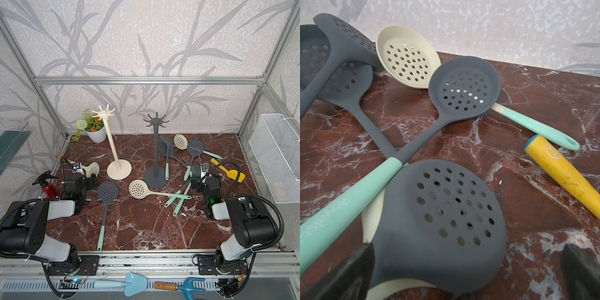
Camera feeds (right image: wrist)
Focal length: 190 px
Q: Judging by the image, how wide do you think the gray skimmer at pixel (442, 207) is?
A: Roughly 0.093 metres
Q: Guess how far the gray skimmer at pixel (442, 207) is from the lens.
A: Roughly 0.135 metres
